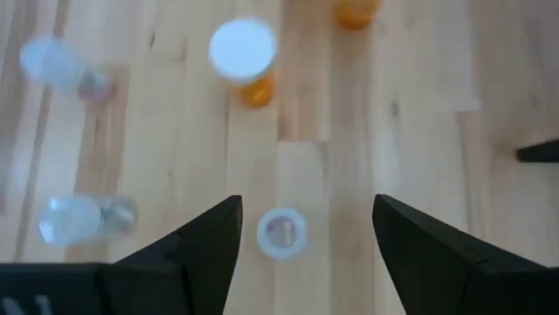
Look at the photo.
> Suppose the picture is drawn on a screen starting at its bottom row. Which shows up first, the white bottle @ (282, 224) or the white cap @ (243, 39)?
The white bottle.
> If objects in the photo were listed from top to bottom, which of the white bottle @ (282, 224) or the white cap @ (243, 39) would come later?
The white bottle.
